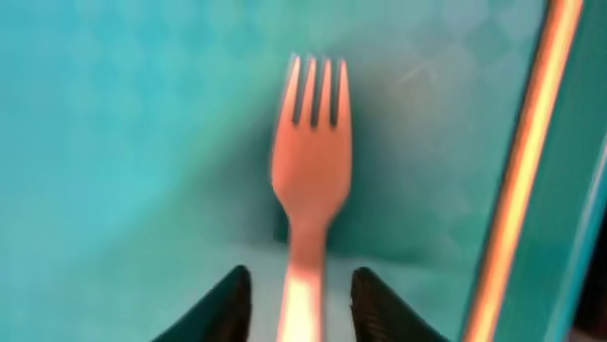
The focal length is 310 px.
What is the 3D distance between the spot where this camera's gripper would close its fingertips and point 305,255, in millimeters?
15

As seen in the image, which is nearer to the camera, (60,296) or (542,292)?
(542,292)

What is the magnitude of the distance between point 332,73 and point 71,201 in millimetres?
117

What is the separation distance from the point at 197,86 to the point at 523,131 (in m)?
0.114

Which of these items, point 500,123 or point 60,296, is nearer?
point 500,123

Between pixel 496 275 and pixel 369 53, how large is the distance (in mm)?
89

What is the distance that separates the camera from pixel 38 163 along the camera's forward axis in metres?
0.126

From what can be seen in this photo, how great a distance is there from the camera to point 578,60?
9.5 centimetres

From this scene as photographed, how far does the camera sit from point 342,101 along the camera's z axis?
0.106m

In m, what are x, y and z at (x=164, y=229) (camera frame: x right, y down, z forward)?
(-0.054, 0.024, 0.122)

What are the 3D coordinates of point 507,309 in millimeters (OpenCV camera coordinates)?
(73, 49, 107)

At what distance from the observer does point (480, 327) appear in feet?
0.362

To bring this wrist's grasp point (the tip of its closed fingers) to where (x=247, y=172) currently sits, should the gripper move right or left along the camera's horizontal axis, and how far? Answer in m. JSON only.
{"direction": "left", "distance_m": 0.020}

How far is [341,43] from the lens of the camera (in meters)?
0.106

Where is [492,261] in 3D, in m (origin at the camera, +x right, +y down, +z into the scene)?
(0.068, 0.032, 0.107)

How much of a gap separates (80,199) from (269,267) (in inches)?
3.26

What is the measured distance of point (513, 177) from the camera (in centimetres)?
10.3

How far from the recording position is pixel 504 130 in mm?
103

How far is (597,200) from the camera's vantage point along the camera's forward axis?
93 millimetres

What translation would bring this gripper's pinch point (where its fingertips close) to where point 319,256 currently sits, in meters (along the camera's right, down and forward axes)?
(0.007, -0.004, 0.015)

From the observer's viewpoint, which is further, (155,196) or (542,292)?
(155,196)

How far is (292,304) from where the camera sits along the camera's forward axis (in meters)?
0.113

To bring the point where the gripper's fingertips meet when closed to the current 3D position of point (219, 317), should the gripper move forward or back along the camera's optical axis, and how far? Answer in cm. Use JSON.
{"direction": "back", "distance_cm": 3.1}

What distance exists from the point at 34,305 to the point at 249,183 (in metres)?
0.113

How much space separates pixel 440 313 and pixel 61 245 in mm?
155
